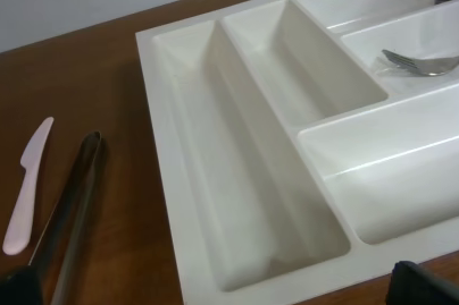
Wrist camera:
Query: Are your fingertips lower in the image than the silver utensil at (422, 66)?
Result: Yes.
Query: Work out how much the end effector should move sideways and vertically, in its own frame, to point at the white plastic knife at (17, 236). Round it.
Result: Left: 16 cm / down: 12 cm.
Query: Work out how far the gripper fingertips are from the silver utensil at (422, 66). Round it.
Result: 35 cm.
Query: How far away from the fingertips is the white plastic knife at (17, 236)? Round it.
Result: 26 cm.
